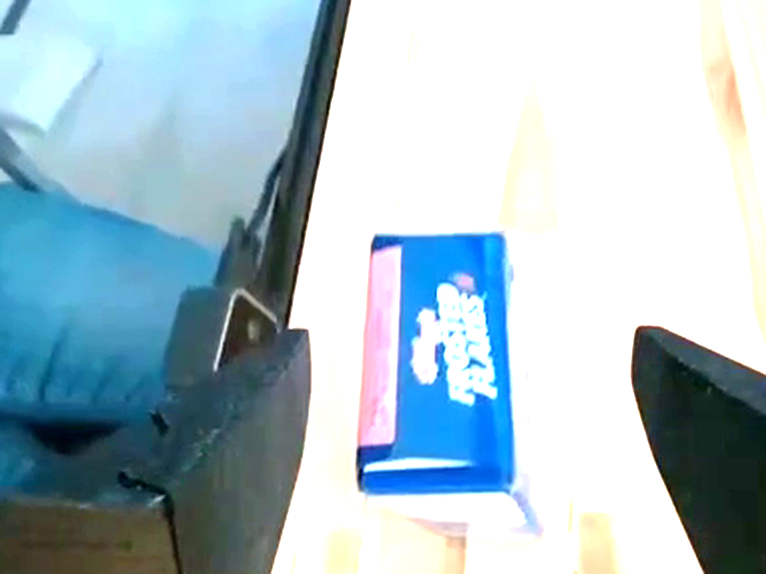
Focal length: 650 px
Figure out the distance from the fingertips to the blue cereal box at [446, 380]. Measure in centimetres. 5.7 centimetres
